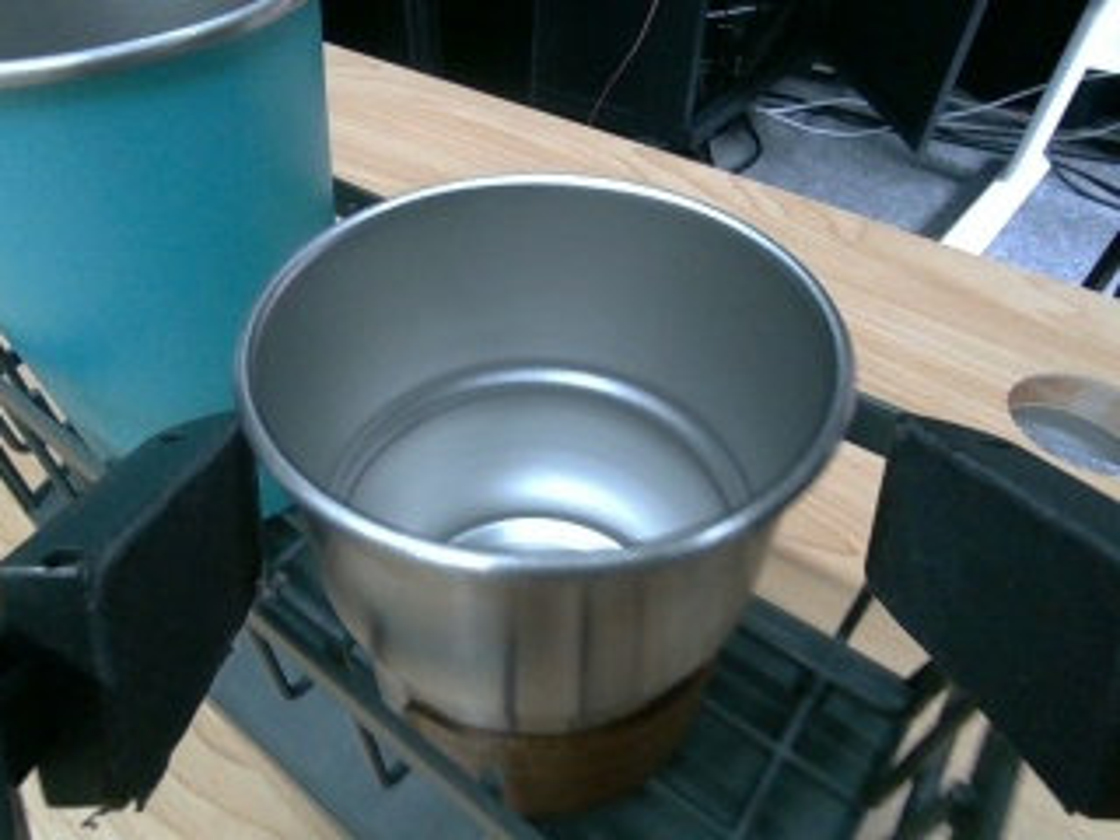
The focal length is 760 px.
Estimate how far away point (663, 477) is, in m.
0.14
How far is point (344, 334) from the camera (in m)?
0.12
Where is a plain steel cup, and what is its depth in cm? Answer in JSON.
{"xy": [547, 393], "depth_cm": 14.9}
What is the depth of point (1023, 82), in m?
1.61
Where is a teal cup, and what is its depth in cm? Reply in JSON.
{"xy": [89, 134], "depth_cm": 10.1}
